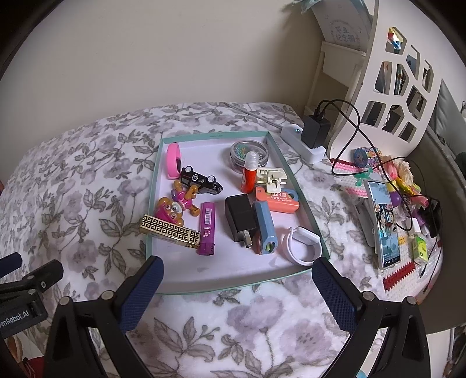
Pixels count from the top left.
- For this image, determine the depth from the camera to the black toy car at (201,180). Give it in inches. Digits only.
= 10.5
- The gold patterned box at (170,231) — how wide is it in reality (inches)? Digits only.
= 0.9
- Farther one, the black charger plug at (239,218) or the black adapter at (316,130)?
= black adapter
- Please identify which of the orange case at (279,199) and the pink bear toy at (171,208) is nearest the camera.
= pink bear toy
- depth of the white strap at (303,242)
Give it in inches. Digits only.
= 9.8
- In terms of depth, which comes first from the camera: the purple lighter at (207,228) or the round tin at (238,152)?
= purple lighter
